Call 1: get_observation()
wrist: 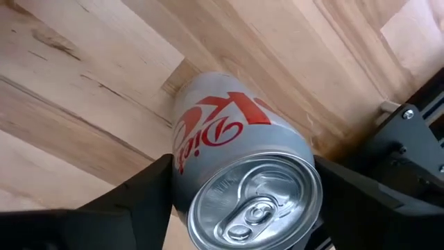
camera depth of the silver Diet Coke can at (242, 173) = 0.08 m
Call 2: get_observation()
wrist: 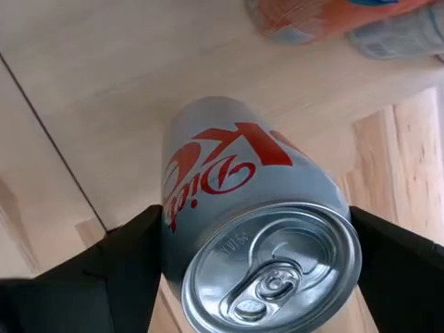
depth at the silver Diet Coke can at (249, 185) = 0.08 m
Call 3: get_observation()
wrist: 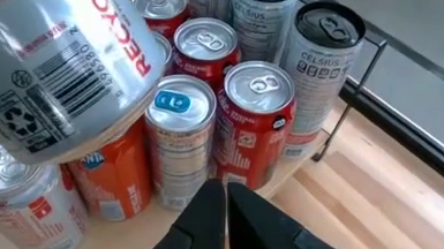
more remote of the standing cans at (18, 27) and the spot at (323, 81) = The spot at (323, 81)
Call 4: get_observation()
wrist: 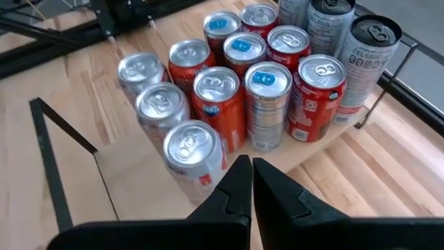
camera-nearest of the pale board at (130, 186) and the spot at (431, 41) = The pale board at (130, 186)
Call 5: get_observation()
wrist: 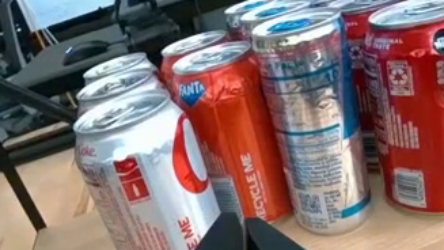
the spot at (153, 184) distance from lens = 0.22 m
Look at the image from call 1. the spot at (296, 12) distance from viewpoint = 0.18 m
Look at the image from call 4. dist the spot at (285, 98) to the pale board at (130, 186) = 0.25 m
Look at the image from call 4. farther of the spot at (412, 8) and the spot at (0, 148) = The spot at (412, 8)
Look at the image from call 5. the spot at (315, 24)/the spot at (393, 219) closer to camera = The spot at (315, 24)
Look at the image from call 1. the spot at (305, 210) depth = 0.09 m
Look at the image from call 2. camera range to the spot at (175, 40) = 0.20 m
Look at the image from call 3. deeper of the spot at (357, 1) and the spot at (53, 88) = The spot at (357, 1)
